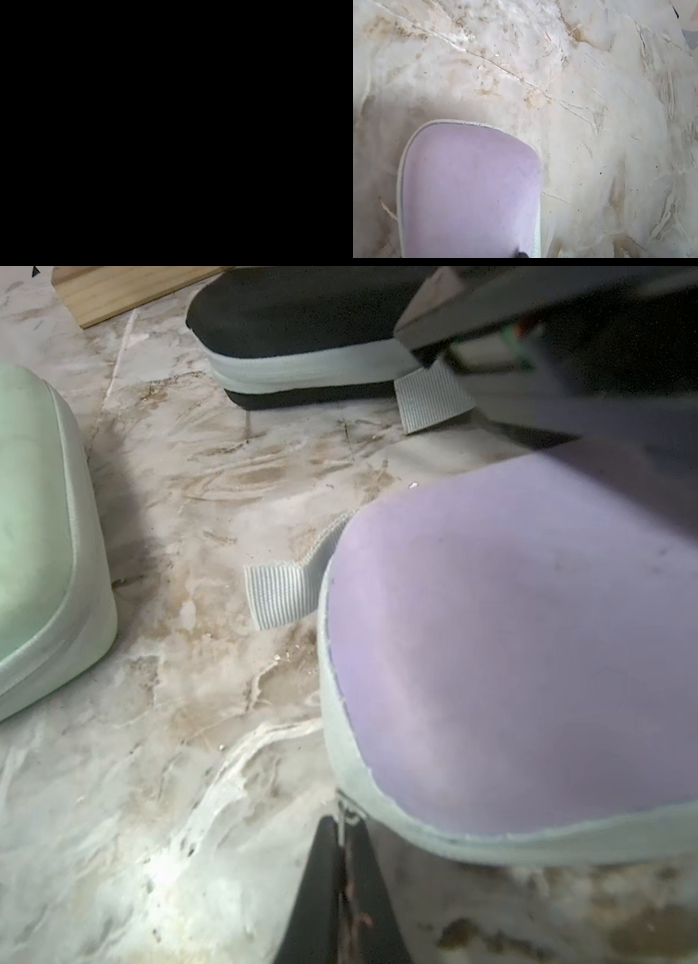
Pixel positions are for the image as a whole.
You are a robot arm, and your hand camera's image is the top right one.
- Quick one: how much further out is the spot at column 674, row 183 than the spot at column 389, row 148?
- Behind the spot at column 389, row 148, at a greater camera distance, sits the spot at column 674, row 183, by 8.8 inches.
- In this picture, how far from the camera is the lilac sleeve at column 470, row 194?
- The lilac sleeve at column 470, row 194 lies at roughly 3.1 inches from the camera.
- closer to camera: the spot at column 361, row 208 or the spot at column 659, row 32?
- Weighing the spot at column 361, row 208 against the spot at column 659, row 32 for camera distance, the nearer is the spot at column 361, row 208.
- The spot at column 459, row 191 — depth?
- The camera's distance to the spot at column 459, row 191 comes out to 3.0 inches.
